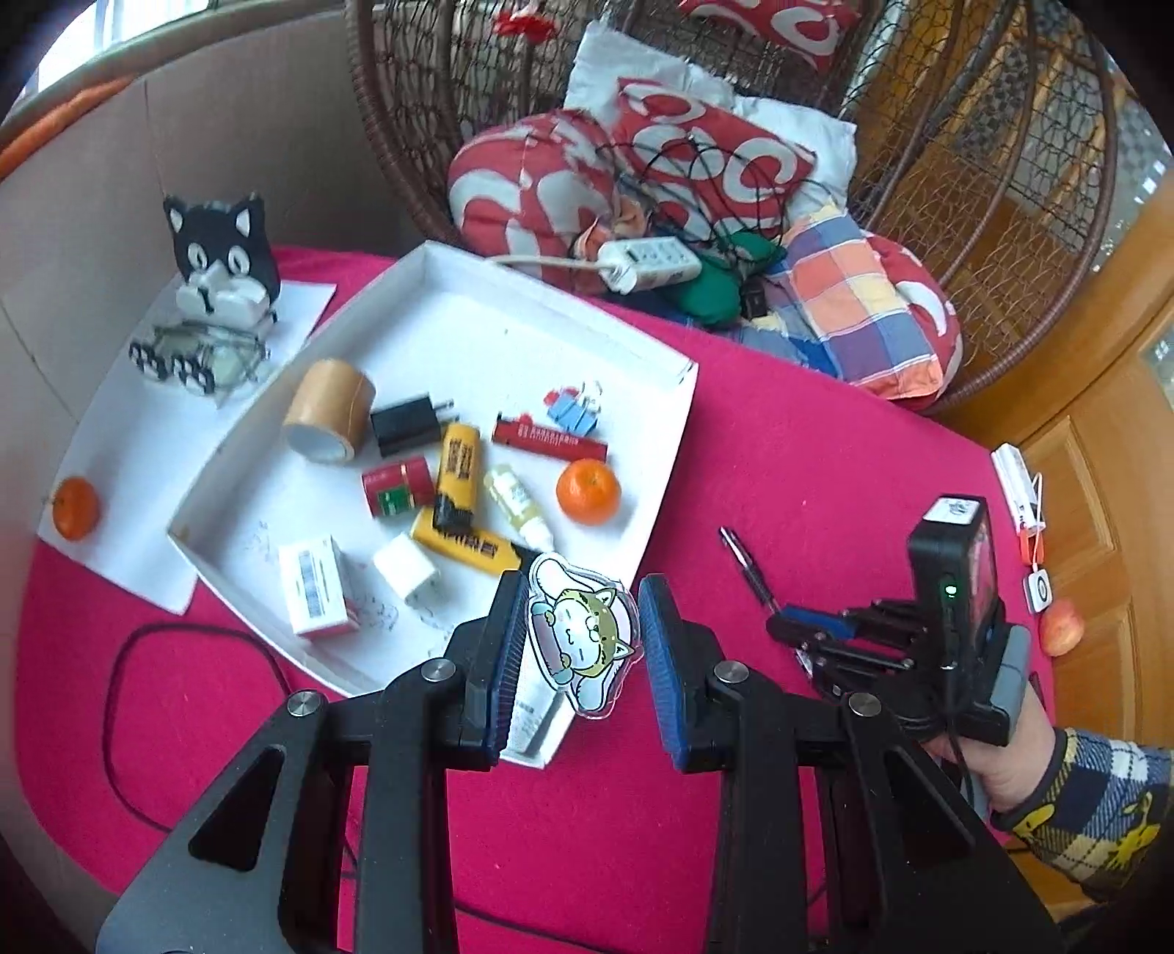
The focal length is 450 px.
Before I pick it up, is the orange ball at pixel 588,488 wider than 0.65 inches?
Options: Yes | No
Yes
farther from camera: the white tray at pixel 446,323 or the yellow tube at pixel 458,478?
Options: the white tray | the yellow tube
the white tray
